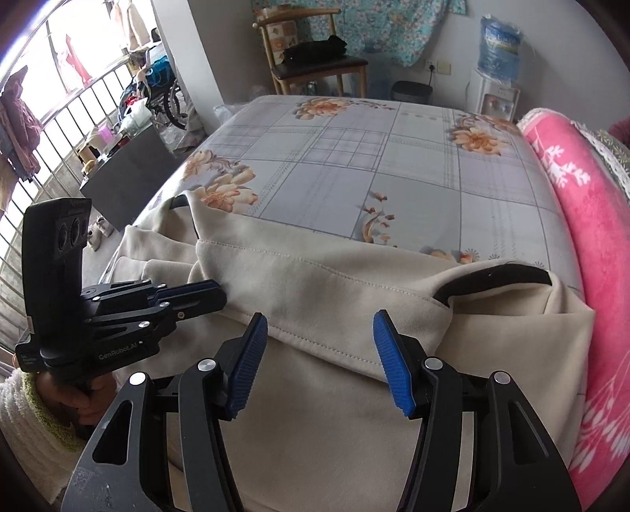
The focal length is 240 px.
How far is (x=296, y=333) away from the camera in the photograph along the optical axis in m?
0.150

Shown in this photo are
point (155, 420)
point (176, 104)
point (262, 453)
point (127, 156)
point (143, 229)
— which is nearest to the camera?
point (155, 420)

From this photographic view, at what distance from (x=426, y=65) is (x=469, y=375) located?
1702 mm

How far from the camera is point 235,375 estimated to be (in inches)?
2.86

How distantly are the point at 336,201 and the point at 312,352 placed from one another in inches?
6.02

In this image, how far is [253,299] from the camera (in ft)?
0.545

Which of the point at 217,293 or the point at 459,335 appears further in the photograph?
the point at 217,293

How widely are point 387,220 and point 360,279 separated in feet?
0.290

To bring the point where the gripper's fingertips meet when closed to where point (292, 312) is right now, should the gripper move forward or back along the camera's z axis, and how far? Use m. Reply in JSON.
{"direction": "forward", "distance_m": 0.022}

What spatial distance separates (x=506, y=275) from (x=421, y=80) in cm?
161.5

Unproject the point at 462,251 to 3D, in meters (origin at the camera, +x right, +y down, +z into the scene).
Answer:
(0.125, -0.006, 0.189)

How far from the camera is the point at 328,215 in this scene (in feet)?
0.763

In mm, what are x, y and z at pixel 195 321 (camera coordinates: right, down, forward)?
(-105, 52, 178)

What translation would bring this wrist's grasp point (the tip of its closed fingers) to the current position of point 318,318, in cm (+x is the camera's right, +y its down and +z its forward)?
(-0.3, 0.1, 1.7)

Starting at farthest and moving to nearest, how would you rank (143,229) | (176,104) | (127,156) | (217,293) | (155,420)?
(176,104) > (127,156) > (143,229) > (217,293) > (155,420)

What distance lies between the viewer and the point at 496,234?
7.42 inches

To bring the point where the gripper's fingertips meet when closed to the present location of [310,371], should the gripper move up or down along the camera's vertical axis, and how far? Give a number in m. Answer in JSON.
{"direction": "down", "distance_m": 0.037}

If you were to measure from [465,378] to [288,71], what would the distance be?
1127mm

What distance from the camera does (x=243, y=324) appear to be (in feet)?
0.563

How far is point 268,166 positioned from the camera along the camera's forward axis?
0.294 metres

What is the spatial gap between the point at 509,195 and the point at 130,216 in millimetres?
1609

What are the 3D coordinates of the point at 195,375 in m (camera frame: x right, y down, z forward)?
(-0.042, 0.039, 0.066)

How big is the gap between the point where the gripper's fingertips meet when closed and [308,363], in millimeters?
38

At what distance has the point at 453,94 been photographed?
3.739ft

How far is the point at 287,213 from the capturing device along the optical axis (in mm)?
242

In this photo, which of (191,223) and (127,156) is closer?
(191,223)

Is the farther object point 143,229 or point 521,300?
point 143,229
